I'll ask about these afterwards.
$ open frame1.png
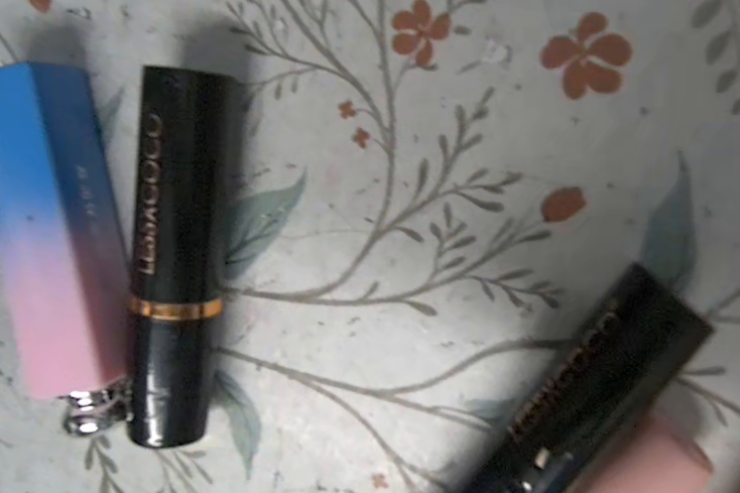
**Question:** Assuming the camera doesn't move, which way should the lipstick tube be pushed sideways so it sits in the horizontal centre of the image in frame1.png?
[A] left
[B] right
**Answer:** [A] left

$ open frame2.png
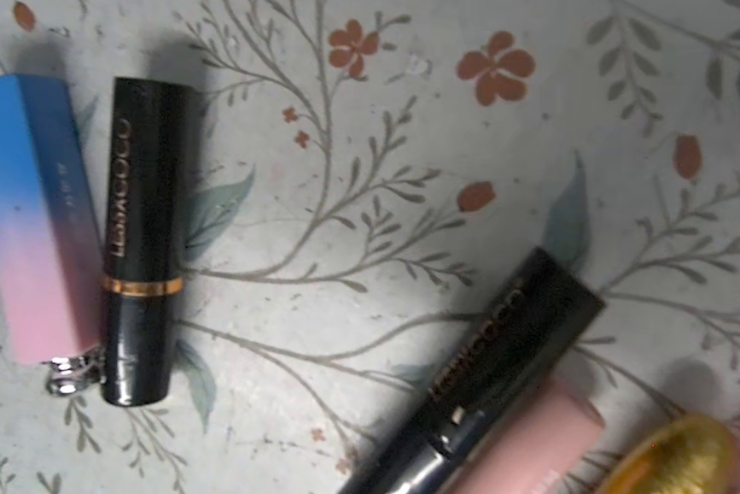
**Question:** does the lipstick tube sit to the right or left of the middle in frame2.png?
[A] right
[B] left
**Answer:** [A] right

